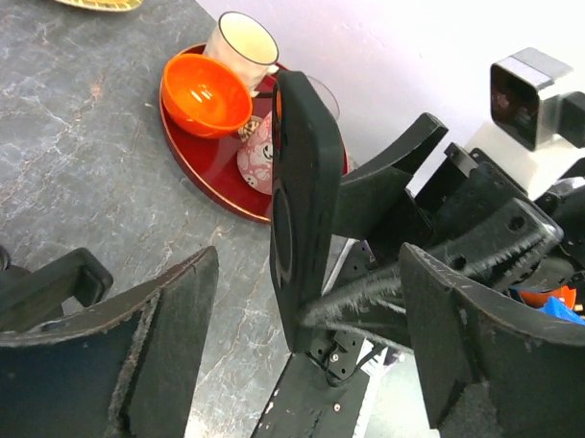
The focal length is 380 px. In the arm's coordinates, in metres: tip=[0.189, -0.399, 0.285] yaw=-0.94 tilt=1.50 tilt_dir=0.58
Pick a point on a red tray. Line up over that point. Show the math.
Red tray: pixel (207, 159)
Where the gripper would land: (137, 372)
Error right in the picture: about 0.021 m
Error up in the picture: about 0.254 m
Picture right, in the arm's axes = (cos(yaw), sin(yaw)) = (cos(-0.94), sin(-0.94)) = (0.590, -0.808)
Picture up, in the arm's axes = (-sin(yaw), cos(yaw)) = (0.808, 0.590)
Move = error right * picture right + error up * picture up = 0.021 * (0.590, -0.808) + 0.254 * (0.808, 0.590) = (0.218, 0.133) m
New position = tip + move = (0.189, -0.399) + (0.218, 0.133) = (0.407, -0.266) m
Length of the move = sqrt(0.218^2 + 0.133^2) = 0.255 m
Lined up before moving (within 0.02 m)? 0.255 >= 0.02, so no
